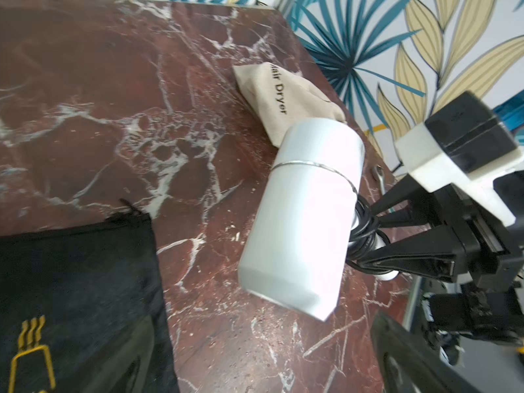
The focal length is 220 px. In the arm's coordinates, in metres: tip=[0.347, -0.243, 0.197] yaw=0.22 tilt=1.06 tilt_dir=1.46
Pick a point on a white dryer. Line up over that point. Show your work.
White dryer: at (305, 221)
Spot straight below the gripper: (175, 322)
Error right in the image ≈ 0.026 m
Error up in the image ≈ 0.047 m
Image right, in the arm's axes = (cos(yaw), sin(yaw)) = (cos(0.22), sin(0.22)) = (0.976, 0.218)
Image up, in the arm's axes = (-sin(yaw), cos(yaw)) = (-0.218, 0.976)
Move = error right × image right + error up × image up = 0.026 × (0.976, 0.218) + 0.047 × (-0.218, 0.976) = (0.015, 0.052) m
Goal = tip + move = (0.347, -0.243) + (0.015, 0.052) = (0.362, -0.191) m
Length of the move = √(0.015² + 0.052²) = 0.054 m
Lined up to begin with (within 0.02 m)? 0.054 ≥ 0.02, so no
